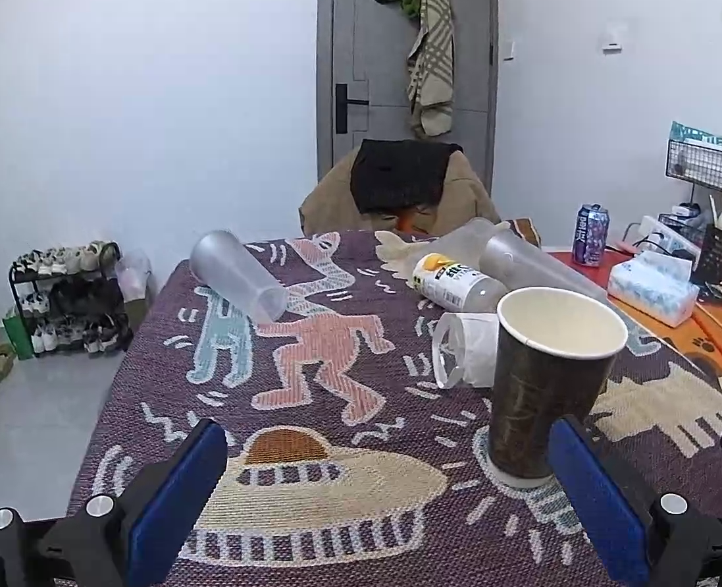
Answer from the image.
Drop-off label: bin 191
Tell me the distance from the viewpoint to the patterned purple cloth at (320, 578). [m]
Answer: About 0.208 m
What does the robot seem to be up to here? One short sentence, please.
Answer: It seems to be getting ready to pick up or tidy the cups and other items on the table.
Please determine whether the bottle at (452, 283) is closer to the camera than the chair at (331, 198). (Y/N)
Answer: Y
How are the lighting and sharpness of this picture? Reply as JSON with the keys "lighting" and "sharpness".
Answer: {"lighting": "bright and even indoors", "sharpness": "slightly soft but clear enough"}
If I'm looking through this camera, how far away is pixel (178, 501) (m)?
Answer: About 0.080 m
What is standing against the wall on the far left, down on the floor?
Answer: A black rack full of shoes
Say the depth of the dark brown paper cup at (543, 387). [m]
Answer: About 0.215 m
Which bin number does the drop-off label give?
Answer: Bin 191
